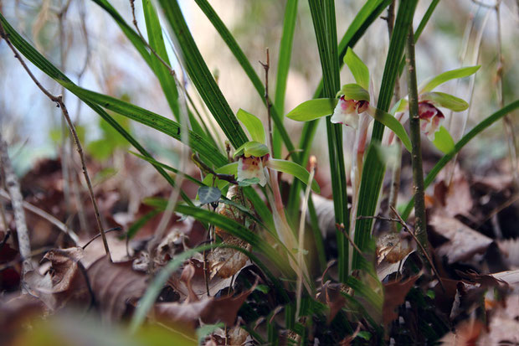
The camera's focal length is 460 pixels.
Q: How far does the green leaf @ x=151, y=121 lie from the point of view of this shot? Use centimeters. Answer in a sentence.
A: Looking through the camera, the green leaf @ x=151, y=121 is about 18.5 centimeters away.
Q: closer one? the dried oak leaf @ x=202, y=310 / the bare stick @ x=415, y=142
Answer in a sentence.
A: Of the two, the dried oak leaf @ x=202, y=310 and the bare stick @ x=415, y=142, the one nearest the camera is the dried oak leaf.
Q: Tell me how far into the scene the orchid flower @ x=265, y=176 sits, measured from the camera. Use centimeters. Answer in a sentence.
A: The scene depth at the orchid flower @ x=265, y=176 is 21.0 centimeters.
